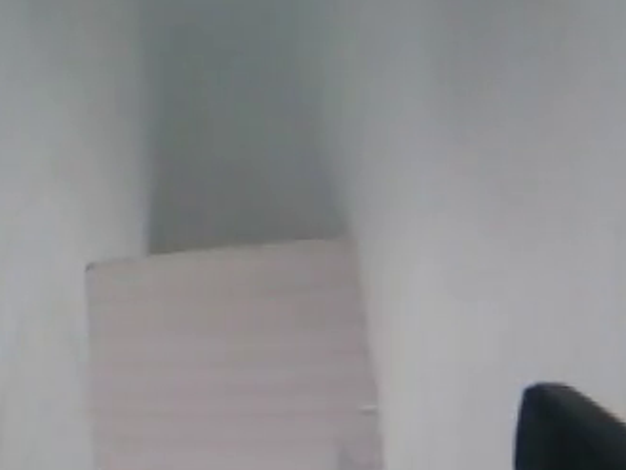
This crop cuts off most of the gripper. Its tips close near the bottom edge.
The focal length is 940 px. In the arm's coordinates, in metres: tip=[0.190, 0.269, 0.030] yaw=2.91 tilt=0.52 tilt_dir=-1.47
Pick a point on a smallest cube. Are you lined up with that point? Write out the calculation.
Smallest cube: at (234, 383)
Going straight down, the gripper lands at: (251, 458)
Offset right in the image ≈ -0.002 m
Offset up in the image ≈ 0.010 m
Image right, in the arm's axes = (cos(yaw), sin(yaw)) = (cos(2.91), sin(2.91)) = (-0.973, 0.230)
Image up, in the arm's axes = (-sin(yaw), cos(yaw)) = (-0.230, -0.973)
Move = offset right * image right + offset up * image up = -0.002 * (-0.973, 0.230) + 0.010 * (-0.230, -0.973) = (0.000, -0.010) m
Goal = tip + move = (0.190, 0.269) + (0.000, -0.010) = (0.190, 0.259) m
Length of the move = sqrt(0.000^2 + (-0.010)^2) = 0.010 m
Lined up (within 0.02 m)? 0.010 < 0.02, so yes
